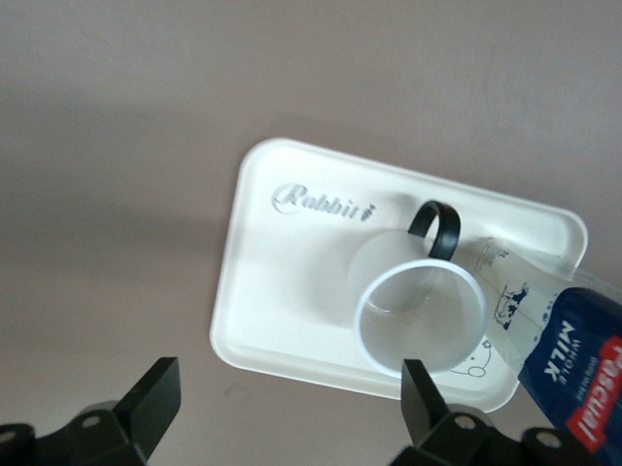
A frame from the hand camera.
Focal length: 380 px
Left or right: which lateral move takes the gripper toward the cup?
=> right
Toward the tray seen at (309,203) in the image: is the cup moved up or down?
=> up
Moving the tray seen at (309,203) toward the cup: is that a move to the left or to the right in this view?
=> right
